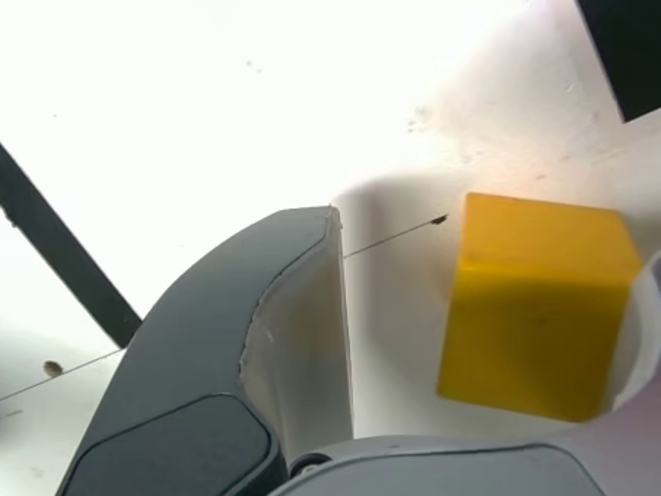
Is the distance from the camera to the straight black strip at pixel (3, 177) greater than the distance to the yellow cube at pixel (534, 302)? Write 1 for yes and 0 for no.
1

What depth does the camera see pixel (165, 493) at?
around 6.3 centimeters

How distant is the yellow cube at pixel (534, 302) from pixel (604, 167)?
around 5.1 centimeters

For this photo, is pixel (467, 223) or pixel (57, 88) closer to the camera?
pixel (467, 223)

what depth is pixel (188, 34) at
around 15.7 centimeters

Give me the depth of pixel (617, 206).
around 14.9 centimeters

Depth estimate for pixel (604, 167), please.
around 14.5 centimeters

